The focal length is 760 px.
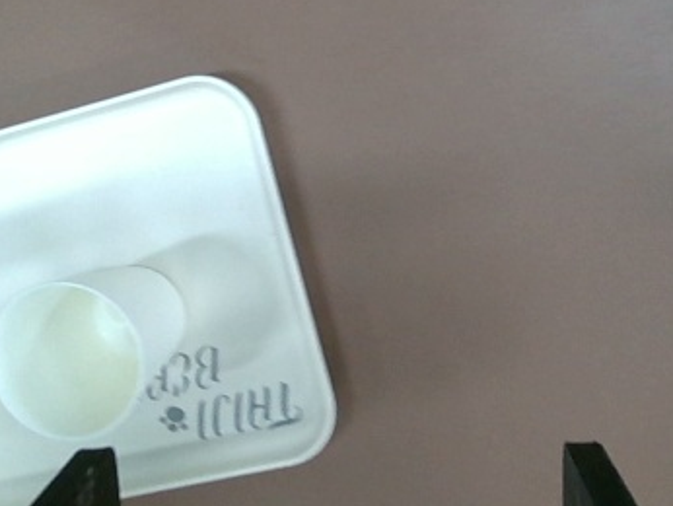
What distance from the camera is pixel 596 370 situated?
1.327 ft

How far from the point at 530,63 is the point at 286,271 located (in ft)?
0.57

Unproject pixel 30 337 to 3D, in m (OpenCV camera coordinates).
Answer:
(-0.153, 0.041, 0.393)

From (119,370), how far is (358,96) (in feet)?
0.65

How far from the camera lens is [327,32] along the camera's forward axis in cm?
39.6

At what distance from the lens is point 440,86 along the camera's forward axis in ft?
1.28

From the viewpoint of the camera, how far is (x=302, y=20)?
0.40 meters

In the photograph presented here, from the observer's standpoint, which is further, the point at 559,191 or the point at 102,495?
the point at 559,191

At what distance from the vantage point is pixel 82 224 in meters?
0.44

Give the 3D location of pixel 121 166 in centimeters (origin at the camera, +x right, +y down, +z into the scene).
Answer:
(-12.0, -4.9, 42.9)

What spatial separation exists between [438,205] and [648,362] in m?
0.14

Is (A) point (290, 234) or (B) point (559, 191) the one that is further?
(A) point (290, 234)

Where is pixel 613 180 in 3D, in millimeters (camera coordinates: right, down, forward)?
(145, -38, 384)

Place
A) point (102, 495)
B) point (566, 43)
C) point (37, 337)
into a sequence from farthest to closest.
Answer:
point (37, 337) → point (566, 43) → point (102, 495)

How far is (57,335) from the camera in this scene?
0.42m

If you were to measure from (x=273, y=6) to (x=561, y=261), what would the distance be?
206mm

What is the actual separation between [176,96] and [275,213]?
84mm

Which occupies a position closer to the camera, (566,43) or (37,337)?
(566,43)

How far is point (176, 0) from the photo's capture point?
1.337ft

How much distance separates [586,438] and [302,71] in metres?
0.25

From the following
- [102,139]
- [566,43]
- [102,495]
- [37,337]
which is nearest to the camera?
[102,495]

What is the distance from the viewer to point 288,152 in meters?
0.41

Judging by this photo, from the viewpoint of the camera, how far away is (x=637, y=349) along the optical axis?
1.307 feet
